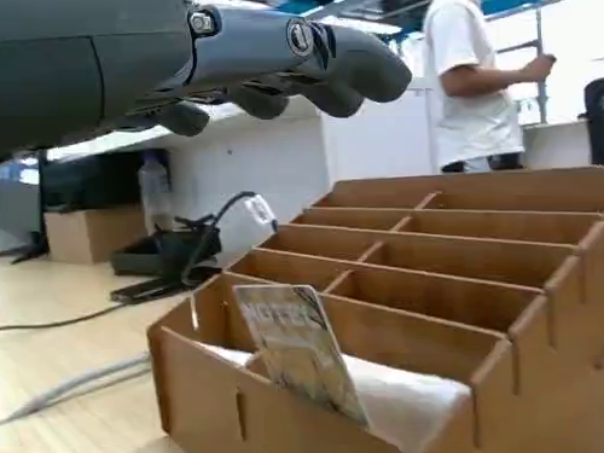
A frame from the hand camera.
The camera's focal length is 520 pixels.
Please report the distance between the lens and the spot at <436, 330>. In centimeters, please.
approximately 19.7 centimeters
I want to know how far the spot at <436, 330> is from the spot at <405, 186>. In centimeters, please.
approximately 13.4 centimeters
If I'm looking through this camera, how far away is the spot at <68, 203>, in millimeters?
approximately 1362 millimeters
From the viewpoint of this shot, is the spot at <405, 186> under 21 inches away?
yes
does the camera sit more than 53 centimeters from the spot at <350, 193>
no
